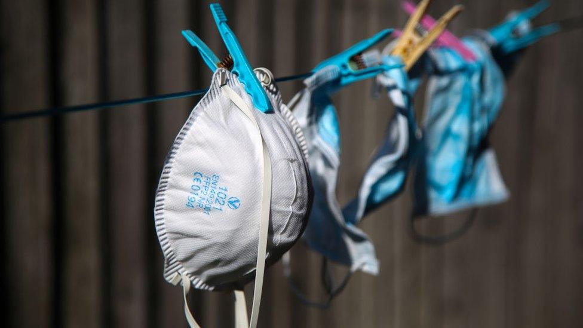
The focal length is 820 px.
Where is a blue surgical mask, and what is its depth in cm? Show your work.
Position in the image: (328, 155)
Opposite edges: (335, 261), (337, 55)
Apparent span = √((337 - 335)² + (261 - 55)²) = 206 px
Real span ≈ 15.3 cm
Depth = focal length × real span / apparent span = 820 × 15.3 / 206 = 60.9 cm
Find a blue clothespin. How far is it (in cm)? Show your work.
Position in the image: (350, 61)
Opposite edges: (312, 71), (392, 32)
Apparent span = √((392 - 312)² + (71 - 32)²) = 89 px
Real span ≈ 6.4 cm
Depth = focal length × real span / apparent span = 820 × 6.4 / 89 = 59.0 cm
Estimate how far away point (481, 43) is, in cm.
74.4
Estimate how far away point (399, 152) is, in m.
0.65
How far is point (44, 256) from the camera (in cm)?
68.3
